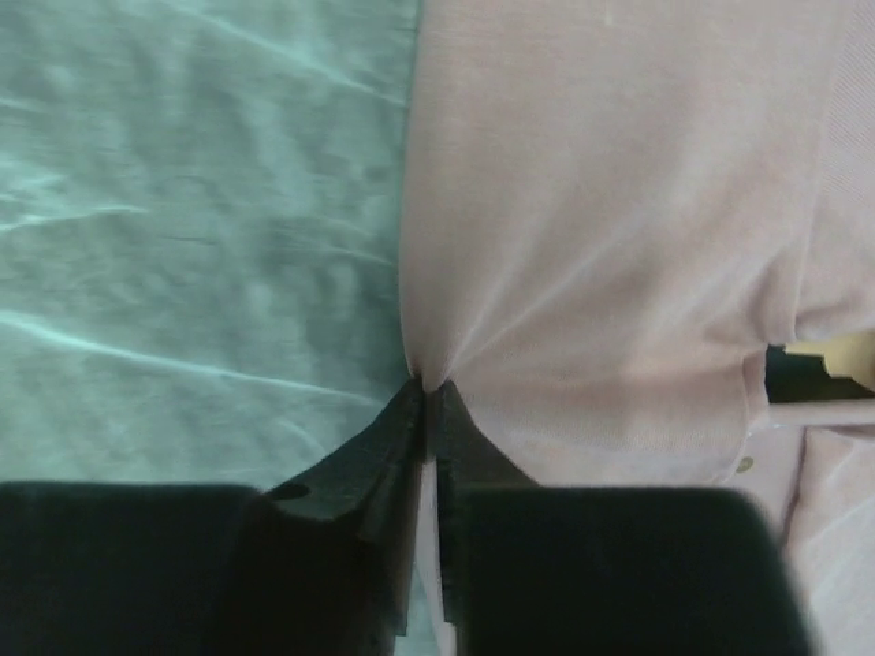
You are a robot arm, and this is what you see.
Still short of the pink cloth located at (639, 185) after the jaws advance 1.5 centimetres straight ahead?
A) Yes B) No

A) Yes

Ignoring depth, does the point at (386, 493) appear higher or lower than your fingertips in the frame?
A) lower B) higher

A) lower

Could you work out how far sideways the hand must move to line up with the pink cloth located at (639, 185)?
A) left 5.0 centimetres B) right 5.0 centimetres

B) right 5.0 centimetres

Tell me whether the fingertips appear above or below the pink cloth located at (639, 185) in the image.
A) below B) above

A) below

